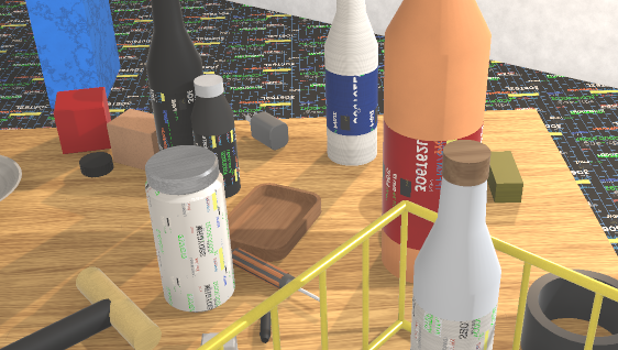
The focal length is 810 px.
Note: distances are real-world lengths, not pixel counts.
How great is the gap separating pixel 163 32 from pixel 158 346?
1.084 feet

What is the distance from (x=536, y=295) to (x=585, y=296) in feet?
0.195

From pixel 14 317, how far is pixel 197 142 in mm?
258

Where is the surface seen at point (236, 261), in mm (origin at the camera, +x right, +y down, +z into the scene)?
(-70, 84, 780)

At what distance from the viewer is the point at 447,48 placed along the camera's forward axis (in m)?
0.634

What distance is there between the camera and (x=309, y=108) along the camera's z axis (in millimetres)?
2983

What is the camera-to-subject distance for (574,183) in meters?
0.898

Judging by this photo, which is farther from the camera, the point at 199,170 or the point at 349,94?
the point at 349,94

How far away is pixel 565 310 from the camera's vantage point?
27.75 inches

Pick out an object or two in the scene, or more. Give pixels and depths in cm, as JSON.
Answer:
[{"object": "bottle", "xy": [351, 72], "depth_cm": 88.6}, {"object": "box", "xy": [133, 138], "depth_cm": 93.7}]

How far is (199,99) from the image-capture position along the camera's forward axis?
2.780 feet

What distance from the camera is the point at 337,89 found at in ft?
2.962

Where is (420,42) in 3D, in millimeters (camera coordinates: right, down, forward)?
(88, -105, 638)

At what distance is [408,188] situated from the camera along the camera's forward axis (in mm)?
708

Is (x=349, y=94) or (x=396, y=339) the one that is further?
(x=349, y=94)

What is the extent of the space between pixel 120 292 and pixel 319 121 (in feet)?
1.338

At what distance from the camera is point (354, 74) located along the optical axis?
0.887m
